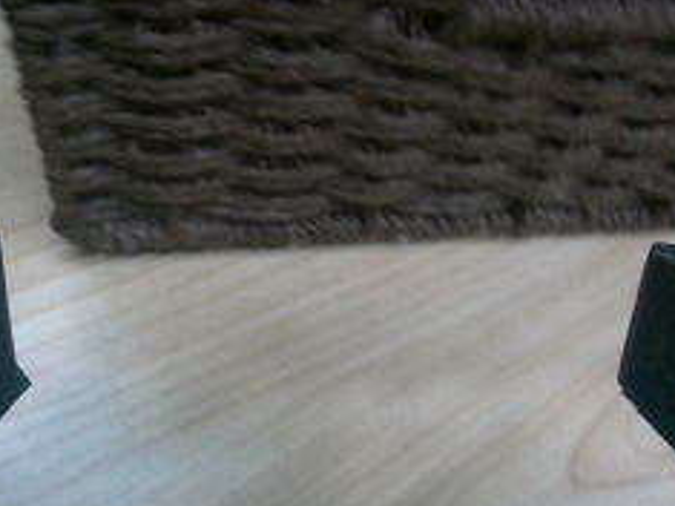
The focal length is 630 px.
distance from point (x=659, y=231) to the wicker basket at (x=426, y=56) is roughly 0.110 metres
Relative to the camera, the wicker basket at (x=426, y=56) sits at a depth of 0.135 metres.
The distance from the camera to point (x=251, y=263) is 0.177 metres.
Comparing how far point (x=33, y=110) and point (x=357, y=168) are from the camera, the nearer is point (x=33, y=110).
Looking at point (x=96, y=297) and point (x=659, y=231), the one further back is point (x=659, y=231).
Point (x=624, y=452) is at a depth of 0.161 metres.
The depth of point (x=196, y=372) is 0.155 metres.
